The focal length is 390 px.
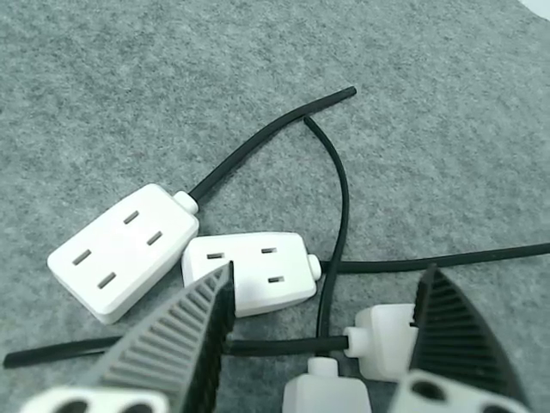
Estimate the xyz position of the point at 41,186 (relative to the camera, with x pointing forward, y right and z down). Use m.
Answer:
(0.162, -0.096, -0.009)

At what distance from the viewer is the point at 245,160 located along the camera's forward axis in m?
0.194

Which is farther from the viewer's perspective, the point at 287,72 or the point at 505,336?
the point at 287,72

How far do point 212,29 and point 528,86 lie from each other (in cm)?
23.3

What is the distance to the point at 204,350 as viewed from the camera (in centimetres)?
8.8

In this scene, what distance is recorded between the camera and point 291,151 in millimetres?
204

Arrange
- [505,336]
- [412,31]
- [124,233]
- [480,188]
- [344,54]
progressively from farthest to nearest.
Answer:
1. [412,31]
2. [344,54]
3. [480,188]
4. [505,336]
5. [124,233]

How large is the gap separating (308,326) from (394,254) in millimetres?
59

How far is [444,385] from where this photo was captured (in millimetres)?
74

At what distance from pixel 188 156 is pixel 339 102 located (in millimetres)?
98

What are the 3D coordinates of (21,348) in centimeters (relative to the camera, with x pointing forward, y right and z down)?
(13.6, -8.8, 4.9)

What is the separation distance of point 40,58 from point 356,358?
0.202 m

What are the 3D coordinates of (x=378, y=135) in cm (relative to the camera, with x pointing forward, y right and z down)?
(22.5, 6.1, -4.2)

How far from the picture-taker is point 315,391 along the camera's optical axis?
5.45 inches

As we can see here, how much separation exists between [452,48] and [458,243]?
15.9 centimetres

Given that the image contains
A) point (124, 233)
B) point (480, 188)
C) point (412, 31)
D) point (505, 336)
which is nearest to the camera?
point (124, 233)

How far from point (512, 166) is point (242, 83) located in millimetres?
175

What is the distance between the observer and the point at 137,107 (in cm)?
19.1

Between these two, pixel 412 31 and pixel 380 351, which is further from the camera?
pixel 412 31

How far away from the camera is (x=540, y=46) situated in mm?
321

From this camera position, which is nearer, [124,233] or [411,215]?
[124,233]

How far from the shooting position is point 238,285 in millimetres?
143

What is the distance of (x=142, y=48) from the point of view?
207mm
